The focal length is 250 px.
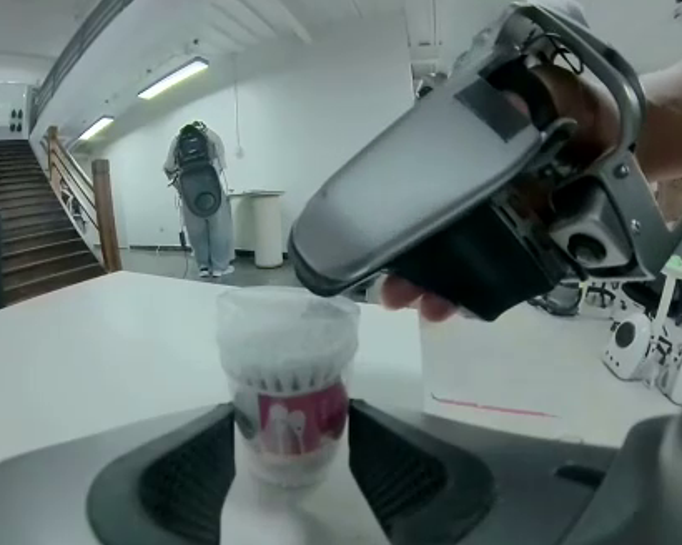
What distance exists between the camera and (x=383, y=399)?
16.7 centimetres

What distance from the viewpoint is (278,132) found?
251.1 cm

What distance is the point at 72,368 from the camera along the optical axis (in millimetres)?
136

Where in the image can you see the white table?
(5, 376)

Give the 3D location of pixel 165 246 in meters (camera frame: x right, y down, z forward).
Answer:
(-2.778, -0.450, 3.404)

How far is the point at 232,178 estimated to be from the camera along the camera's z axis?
110.14 inches

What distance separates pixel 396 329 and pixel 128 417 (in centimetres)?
24.9

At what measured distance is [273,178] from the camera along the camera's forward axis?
265.8 cm

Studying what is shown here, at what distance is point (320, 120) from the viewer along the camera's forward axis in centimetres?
237.9

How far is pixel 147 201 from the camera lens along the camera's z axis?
329.3cm

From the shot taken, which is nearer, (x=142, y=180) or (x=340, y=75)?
(x=340, y=75)

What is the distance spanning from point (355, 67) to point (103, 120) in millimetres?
3677

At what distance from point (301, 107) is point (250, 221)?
1.39 m

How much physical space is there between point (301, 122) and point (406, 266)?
283.0cm

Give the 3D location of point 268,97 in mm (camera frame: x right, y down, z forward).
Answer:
(-730, -1982, 2427)

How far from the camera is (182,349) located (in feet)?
0.65

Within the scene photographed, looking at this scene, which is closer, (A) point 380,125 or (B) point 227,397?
(B) point 227,397

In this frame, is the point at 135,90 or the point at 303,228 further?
the point at 135,90
